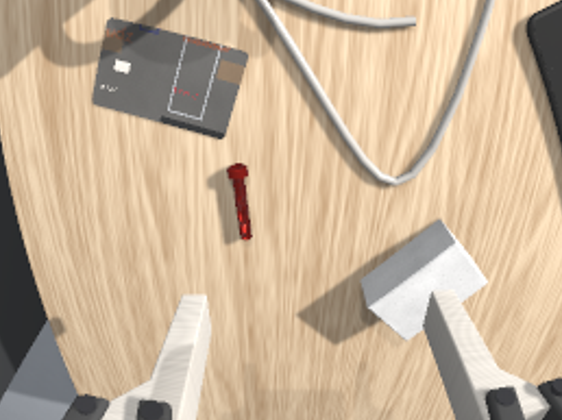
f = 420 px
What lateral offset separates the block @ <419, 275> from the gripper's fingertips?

right 7.4 cm

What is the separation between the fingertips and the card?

17.1 cm

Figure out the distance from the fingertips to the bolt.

14.7 cm

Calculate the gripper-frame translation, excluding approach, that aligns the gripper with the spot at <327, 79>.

right 1.5 cm; up 3.7 cm

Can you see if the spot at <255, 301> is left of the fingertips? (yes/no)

yes

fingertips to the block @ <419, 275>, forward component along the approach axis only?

11.5 cm

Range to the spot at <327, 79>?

23.3 cm

